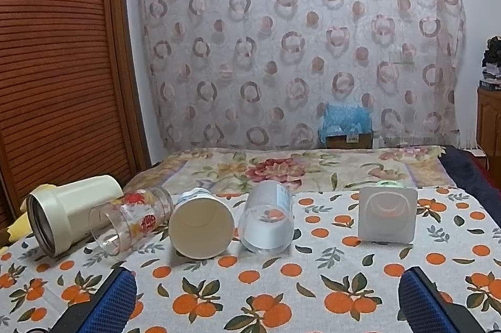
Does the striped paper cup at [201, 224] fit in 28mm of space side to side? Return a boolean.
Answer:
false
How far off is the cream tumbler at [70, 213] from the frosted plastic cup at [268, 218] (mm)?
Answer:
approx. 256mm
